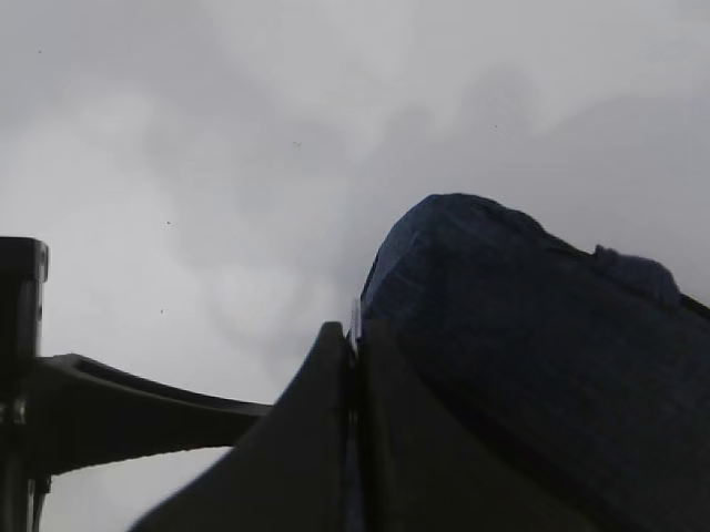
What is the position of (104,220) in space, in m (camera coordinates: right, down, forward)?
(-0.173, -0.018, 0.374)

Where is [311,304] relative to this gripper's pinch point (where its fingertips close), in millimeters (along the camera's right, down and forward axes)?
(-28, 12, 223)

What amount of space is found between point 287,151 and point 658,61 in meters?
0.244

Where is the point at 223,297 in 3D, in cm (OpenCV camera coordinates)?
(-8.7, 3.4, 35.3)

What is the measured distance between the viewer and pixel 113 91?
39.4 centimetres

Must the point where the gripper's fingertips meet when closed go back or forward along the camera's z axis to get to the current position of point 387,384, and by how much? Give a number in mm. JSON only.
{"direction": "back", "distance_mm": 31}

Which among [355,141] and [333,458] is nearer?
[333,458]

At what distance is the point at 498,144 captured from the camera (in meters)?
0.350

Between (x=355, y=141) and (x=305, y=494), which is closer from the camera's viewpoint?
(x=305, y=494)

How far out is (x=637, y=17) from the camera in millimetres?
355

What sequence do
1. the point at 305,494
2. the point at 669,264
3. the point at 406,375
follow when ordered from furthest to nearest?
the point at 669,264 > the point at 406,375 > the point at 305,494

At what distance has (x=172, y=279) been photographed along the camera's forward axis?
0.360m

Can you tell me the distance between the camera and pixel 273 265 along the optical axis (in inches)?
13.88

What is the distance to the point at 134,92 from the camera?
391mm

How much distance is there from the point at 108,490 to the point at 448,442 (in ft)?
1.098

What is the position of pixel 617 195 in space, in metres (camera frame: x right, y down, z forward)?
(0.158, -0.031, 0.334)

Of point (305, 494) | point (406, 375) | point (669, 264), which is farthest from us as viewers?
point (669, 264)

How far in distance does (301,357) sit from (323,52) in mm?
208

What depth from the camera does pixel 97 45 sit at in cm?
40.3

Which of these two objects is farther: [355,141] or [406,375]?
[355,141]

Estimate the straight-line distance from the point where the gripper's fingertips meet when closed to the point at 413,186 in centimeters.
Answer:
24.2

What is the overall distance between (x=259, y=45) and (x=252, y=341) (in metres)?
0.206

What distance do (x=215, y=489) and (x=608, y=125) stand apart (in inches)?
13.59

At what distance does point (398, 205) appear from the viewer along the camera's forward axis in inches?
13.77

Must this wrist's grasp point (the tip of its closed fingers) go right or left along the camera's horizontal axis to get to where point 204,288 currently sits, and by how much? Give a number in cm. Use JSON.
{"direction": "left", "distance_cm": 9.9}

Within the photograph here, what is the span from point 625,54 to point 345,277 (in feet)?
0.750

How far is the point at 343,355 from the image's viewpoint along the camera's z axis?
0.329ft
